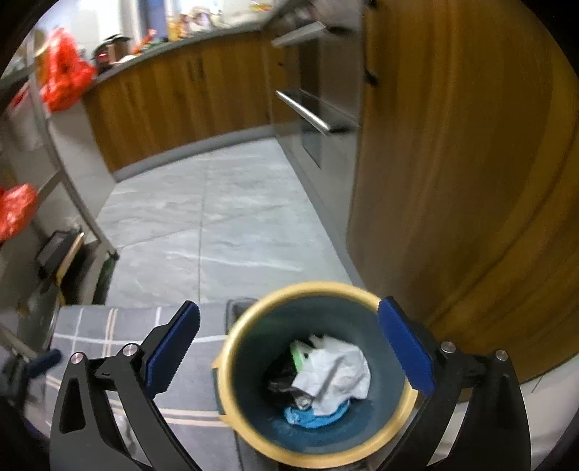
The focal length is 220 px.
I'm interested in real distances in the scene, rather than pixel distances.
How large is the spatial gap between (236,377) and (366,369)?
0.24 m

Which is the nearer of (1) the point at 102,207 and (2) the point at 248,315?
(2) the point at 248,315

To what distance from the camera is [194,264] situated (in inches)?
27.91

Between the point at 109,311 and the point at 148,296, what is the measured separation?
12.38 inches

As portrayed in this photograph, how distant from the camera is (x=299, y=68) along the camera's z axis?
542 millimetres

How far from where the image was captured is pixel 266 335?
340 mm

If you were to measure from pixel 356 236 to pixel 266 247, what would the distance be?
0.34 meters

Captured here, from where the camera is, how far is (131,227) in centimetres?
87.9

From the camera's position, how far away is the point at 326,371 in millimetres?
337

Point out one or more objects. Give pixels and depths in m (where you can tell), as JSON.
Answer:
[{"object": "blue wad", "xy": [313, 419], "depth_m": 0.335}, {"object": "metal rack", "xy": [72, 188]}, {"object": "crumpled white paper towel", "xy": [333, 373], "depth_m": 0.345}, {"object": "bin", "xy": [308, 288], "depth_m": 0.319}, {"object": "wooden cabinet", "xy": [452, 181], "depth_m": 0.188}]

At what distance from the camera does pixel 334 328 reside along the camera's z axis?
0.39m

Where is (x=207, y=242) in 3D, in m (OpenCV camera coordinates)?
(-0.299, 0.012, 0.773)

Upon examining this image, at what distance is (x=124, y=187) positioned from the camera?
1.18 m

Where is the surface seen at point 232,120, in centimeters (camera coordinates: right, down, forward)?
(-35.9, -75.2, 123.0)

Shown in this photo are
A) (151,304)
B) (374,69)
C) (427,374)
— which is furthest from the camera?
(151,304)

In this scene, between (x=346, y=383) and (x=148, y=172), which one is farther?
(x=148, y=172)

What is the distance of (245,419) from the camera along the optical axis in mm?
199

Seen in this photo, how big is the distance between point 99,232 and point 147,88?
91.4 centimetres
